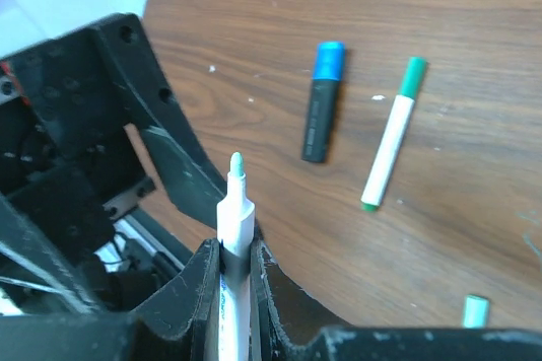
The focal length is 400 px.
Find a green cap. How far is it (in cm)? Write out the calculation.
Position in the image: (417, 65)
Edges: (407, 97), (419, 58)
Size in pixels = √((419 − 407)² + (97 − 58)²) = 41 px
Real size ≈ 3.0 cm
Distance from the camera = focal length × real size ÷ size in pixels = 400 × 3.0 ÷ 41 = 29.3 cm
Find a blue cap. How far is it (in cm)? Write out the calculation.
Position in the image: (329, 63)
Edges: (327, 79), (330, 42)
Size in pixels = √((330 − 327)² + (79 − 42)²) = 37 px
Real size ≈ 3.3 cm
Distance from the camera = focal length × real size ÷ size in pixels = 400 × 3.3 ÷ 37 = 35.7 cm
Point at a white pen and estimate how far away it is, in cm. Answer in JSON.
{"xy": [234, 209], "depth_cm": 13.2}
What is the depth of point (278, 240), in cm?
39.3
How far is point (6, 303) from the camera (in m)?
0.384
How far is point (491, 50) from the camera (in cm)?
26.9
